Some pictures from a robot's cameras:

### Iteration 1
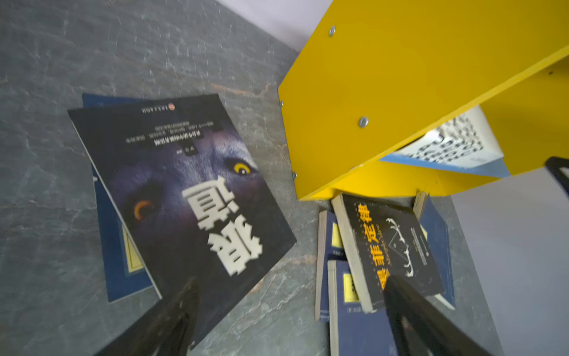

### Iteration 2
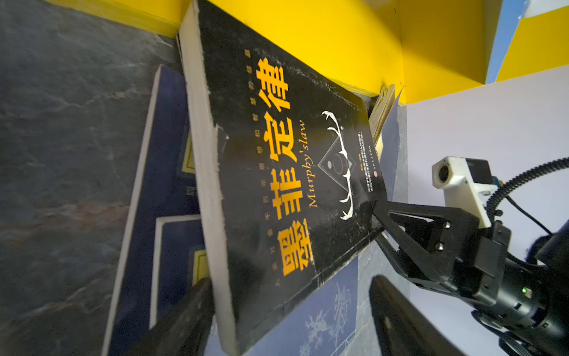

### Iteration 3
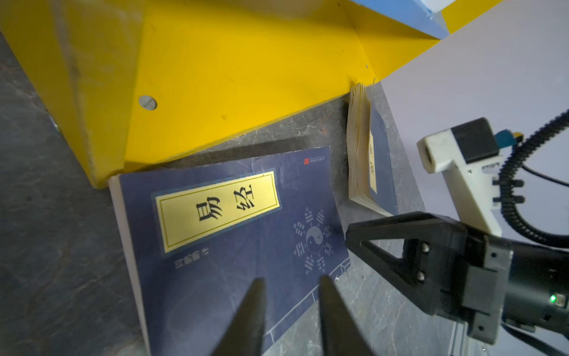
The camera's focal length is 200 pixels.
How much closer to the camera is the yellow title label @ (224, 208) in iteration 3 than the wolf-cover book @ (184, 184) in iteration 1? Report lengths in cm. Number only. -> 6.0
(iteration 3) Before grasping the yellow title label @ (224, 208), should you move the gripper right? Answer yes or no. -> No

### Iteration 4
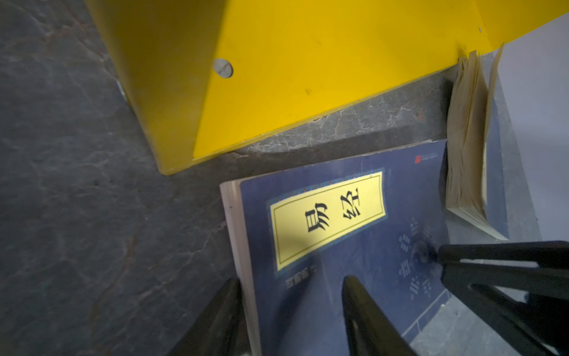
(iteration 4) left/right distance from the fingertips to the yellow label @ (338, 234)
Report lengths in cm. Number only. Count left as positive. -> -3.2

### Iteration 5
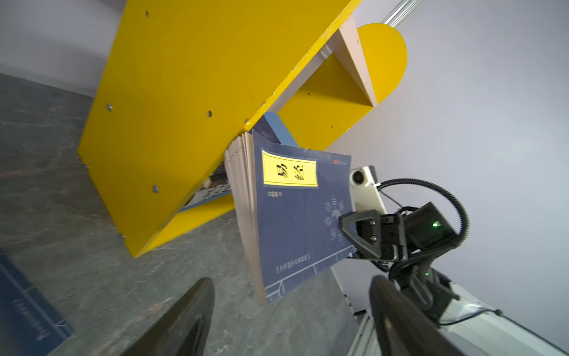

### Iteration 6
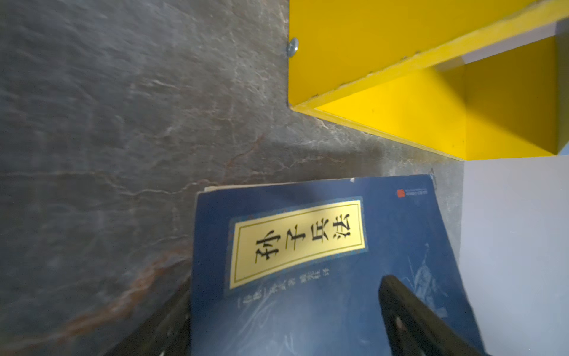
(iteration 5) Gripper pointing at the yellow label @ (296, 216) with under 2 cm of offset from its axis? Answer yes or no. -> No
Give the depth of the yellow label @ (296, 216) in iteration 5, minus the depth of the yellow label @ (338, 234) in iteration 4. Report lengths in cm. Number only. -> 8.7
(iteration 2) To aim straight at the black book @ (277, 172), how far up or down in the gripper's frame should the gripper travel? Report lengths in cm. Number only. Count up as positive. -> 4.0
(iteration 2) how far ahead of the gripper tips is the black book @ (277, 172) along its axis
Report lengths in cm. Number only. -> 3.6
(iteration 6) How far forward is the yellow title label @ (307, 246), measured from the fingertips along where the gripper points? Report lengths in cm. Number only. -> 1.9
